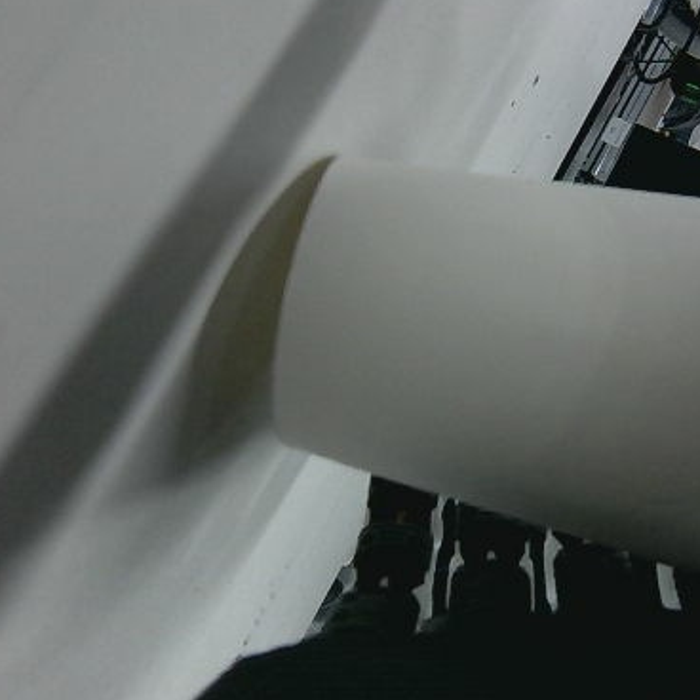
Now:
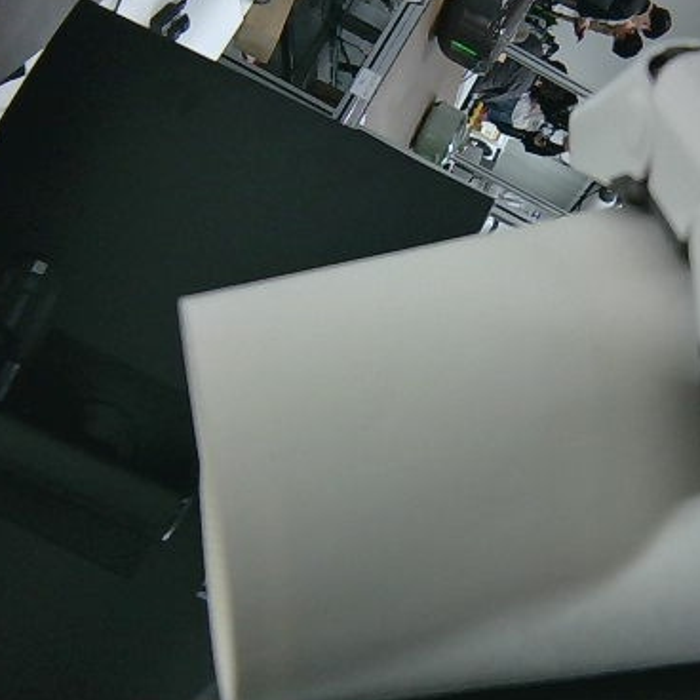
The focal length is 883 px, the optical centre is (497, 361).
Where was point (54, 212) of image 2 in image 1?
hidden
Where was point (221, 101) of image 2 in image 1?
out of view
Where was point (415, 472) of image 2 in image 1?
out of view
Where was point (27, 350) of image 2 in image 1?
hidden
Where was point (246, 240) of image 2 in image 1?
out of view
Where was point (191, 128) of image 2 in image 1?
out of view
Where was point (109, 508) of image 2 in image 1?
out of view
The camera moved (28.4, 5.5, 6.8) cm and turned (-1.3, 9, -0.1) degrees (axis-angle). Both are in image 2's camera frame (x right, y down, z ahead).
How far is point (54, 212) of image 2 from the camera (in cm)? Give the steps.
In image 1: hidden, so can't triangulate
Depth ≈ 57.5 cm
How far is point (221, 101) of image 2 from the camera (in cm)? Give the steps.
In image 1: out of view, so can't triangulate
Depth ≈ 59.0 cm
